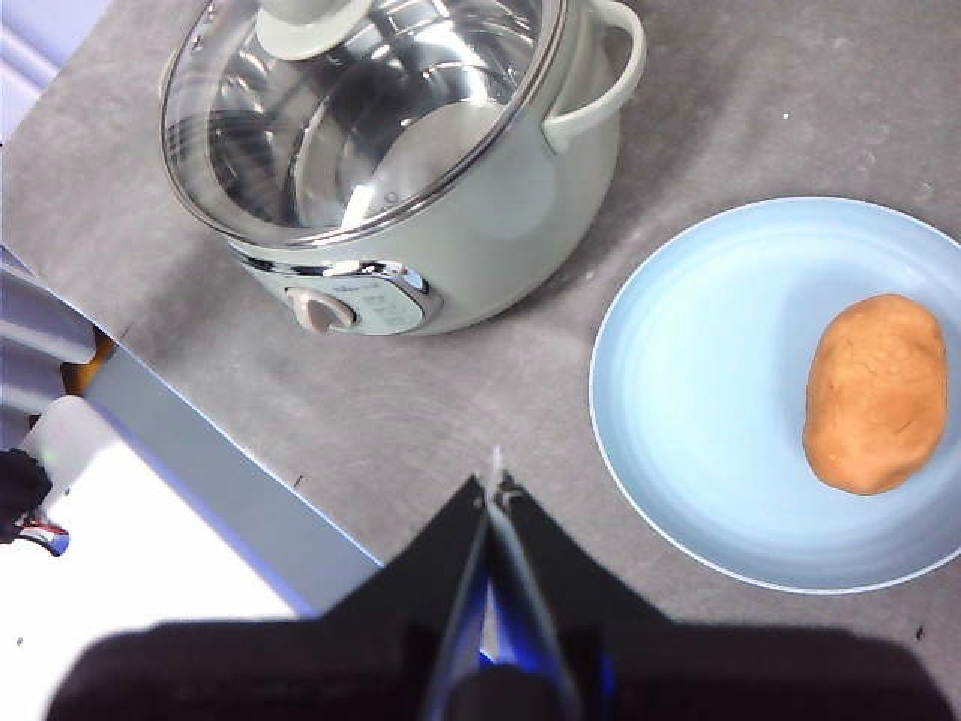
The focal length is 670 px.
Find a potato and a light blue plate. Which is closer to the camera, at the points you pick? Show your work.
Potato: at (879, 368), depth ≈ 28.8 cm
Light blue plate: at (709, 337), depth ≈ 37.3 cm
Depths: 28.8 < 37.3
Closer: potato
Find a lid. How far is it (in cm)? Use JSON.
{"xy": [311, 150], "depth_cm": 45.6}
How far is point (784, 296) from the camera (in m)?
0.36
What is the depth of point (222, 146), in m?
0.40
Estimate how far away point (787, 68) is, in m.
0.42
